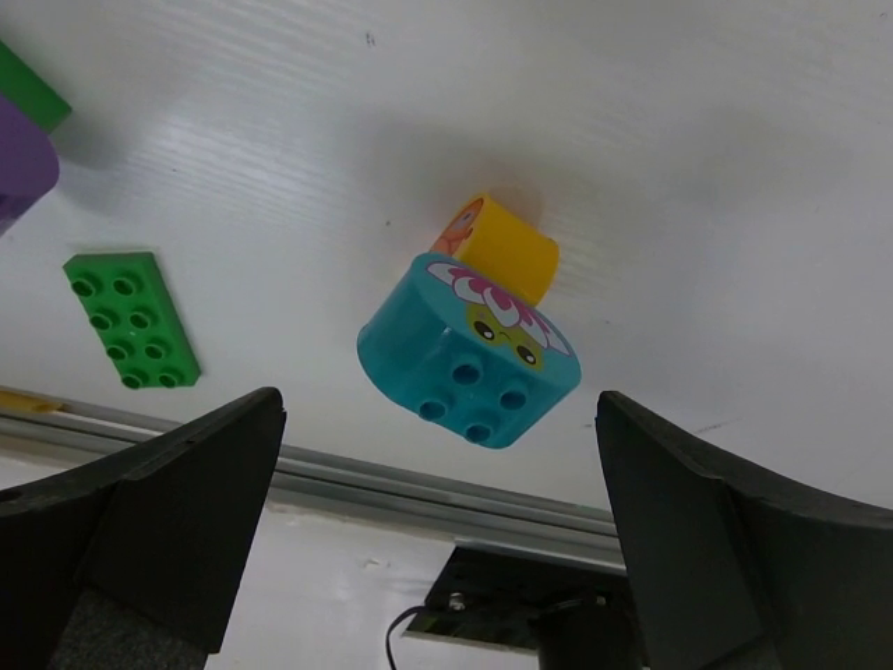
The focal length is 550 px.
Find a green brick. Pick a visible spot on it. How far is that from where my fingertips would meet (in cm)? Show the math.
Where the fingertips would meet: pixel (437, 401), depth ≈ 14.9 cm
Green brick: pixel (122, 293), depth ≈ 21.0 cm
Forward = object depth - fingertip depth = 21.0 - 14.9 = 6.1 cm
Right of the fingertips ≈ -12.5 cm
Down from the fingertips ≈ -3.4 cm
Straight-line distance = √(forward² + right² + down²) = √(6.1² + (-12.5)² + (-3.4)²) = 14.3 cm
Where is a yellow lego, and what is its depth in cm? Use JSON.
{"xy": [489, 237], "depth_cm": 17.5}
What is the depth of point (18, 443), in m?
0.277
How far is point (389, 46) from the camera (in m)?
0.170
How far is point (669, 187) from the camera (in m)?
0.197
